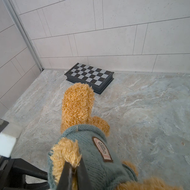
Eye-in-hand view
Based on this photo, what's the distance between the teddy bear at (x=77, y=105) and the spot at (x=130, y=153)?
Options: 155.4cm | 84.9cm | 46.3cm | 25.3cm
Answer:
25.3cm
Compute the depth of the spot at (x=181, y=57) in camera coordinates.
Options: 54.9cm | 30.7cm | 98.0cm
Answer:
54.9cm
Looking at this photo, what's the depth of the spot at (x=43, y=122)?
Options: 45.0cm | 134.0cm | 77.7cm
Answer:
45.0cm
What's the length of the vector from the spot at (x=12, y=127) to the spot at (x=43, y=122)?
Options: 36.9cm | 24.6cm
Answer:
36.9cm
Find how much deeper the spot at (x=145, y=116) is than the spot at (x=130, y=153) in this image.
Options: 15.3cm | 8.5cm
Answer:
8.5cm
